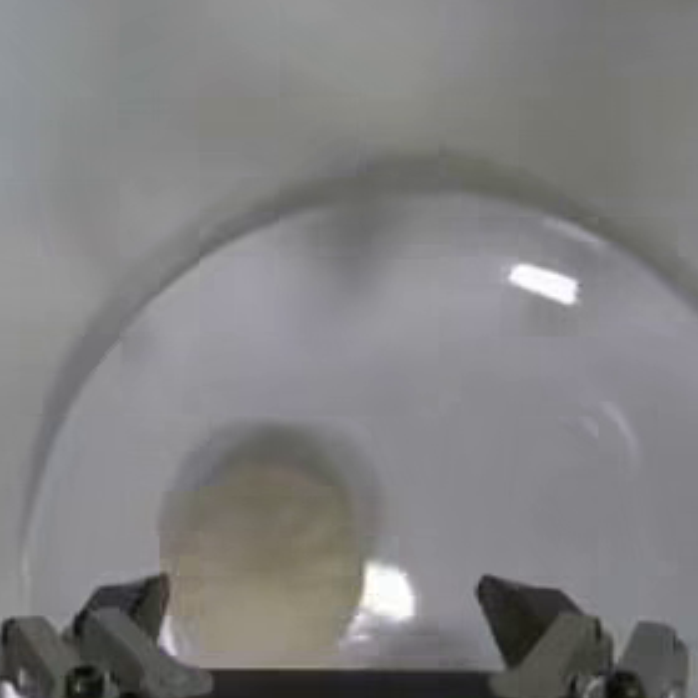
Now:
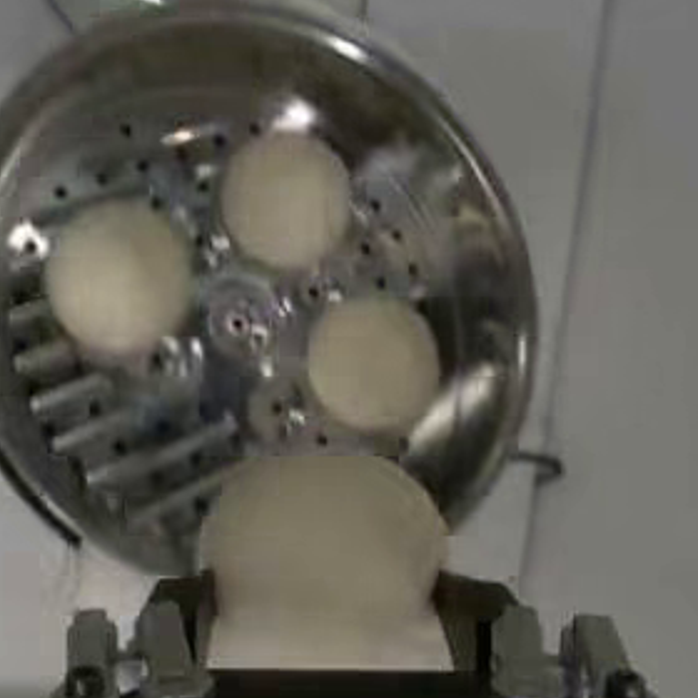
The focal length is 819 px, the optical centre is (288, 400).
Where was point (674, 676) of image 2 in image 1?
out of view
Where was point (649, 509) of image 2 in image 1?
out of view
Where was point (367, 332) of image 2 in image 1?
out of view
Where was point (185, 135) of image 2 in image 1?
out of view
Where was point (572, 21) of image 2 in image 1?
out of view
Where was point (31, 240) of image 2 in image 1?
out of view
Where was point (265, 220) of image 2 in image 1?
out of view
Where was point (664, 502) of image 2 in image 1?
out of view
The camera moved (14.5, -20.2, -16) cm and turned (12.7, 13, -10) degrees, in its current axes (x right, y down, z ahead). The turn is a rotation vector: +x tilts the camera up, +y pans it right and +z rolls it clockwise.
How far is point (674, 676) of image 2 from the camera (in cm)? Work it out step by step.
Match in image 1: out of view, so can't triangulate
Depth: about 48.4 cm
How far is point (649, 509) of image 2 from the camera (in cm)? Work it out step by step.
Match in image 1: out of view, so can't triangulate
Depth: about 54.8 cm
